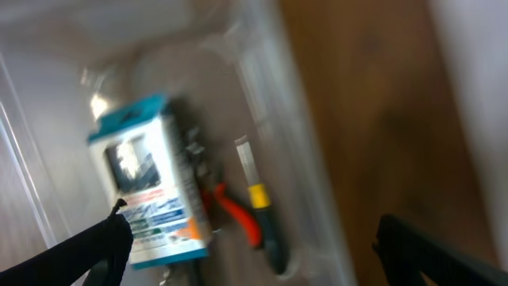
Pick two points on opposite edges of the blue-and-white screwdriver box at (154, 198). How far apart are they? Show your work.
True size ≈ 14.7 cm
Endpoints: (122, 108), (177, 261)
Size in the image = √((177 − 122)² + (261 − 108)²) = 163 px
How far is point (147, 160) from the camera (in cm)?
20.9
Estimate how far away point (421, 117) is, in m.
0.291
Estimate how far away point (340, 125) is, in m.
0.281
